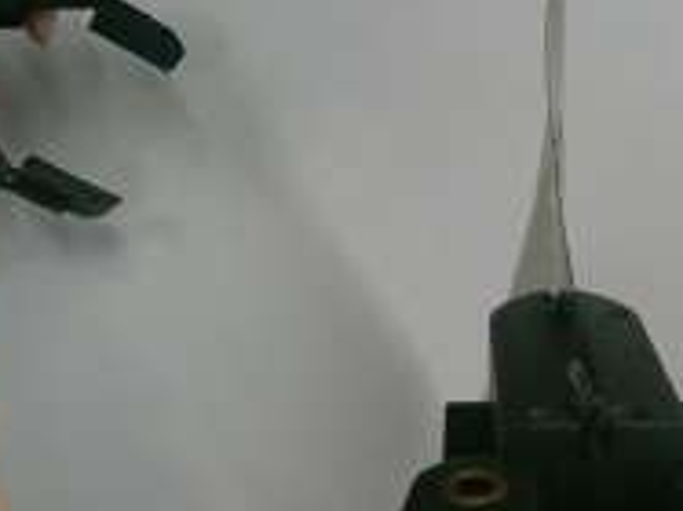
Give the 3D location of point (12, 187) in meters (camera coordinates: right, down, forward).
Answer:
(-0.130, -0.026, 0.355)

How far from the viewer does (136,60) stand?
43.7 cm

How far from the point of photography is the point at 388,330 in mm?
349

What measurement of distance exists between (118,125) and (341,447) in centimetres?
19.8

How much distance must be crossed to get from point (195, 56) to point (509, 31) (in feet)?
0.532

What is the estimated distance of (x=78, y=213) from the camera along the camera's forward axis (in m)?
0.370

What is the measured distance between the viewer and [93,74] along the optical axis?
43.5 cm

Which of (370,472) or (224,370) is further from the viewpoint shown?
(224,370)

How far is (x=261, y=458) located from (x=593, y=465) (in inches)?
10.50

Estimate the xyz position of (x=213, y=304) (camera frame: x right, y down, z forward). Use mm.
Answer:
(-54, 22, 367)

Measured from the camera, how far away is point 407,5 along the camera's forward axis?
17.05 inches

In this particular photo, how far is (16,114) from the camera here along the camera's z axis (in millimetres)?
428

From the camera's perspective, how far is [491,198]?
0.373 m

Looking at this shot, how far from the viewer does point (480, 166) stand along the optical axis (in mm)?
381

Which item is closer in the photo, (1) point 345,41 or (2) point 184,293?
(2) point 184,293

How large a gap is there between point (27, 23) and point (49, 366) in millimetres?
148

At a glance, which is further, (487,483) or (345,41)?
(345,41)
